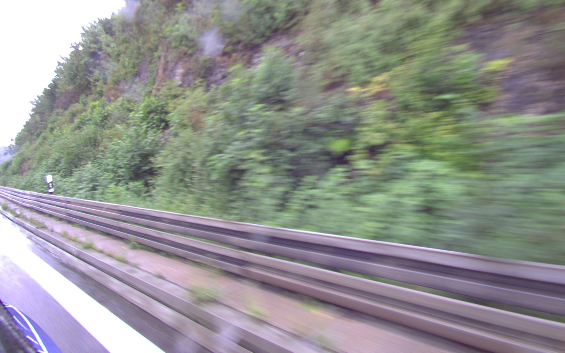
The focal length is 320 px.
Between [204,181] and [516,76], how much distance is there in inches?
268

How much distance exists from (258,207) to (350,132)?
2197 mm

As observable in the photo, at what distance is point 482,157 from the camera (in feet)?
15.6

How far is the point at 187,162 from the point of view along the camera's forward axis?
29.6 ft

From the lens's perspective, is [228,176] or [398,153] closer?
[398,153]

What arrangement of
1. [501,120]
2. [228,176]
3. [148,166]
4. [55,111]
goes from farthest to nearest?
[55,111] → [148,166] → [228,176] → [501,120]

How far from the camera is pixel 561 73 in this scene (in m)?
5.00

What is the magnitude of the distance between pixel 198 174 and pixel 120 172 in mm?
4767

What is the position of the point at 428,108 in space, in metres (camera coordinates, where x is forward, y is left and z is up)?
(5.50, -2.54, 1.15)

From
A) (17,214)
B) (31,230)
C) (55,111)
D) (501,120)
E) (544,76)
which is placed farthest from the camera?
(55,111)

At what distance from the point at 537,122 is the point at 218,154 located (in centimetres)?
547

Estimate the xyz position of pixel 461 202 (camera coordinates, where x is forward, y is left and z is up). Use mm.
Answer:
(4439, -2506, -357)

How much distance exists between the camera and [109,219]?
25.0ft

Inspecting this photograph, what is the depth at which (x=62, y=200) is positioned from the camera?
378 inches

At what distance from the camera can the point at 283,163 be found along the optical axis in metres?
6.25

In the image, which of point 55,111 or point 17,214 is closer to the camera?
point 17,214

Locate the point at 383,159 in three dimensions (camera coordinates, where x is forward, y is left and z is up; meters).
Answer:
(5.77, -1.83, 0.30)

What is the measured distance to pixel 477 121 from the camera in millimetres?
5264

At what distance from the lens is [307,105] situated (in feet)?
20.5

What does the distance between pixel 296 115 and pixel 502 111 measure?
11.6 feet

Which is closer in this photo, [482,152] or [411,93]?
[482,152]

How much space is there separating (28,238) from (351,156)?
31.9ft

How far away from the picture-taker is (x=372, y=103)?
243 inches
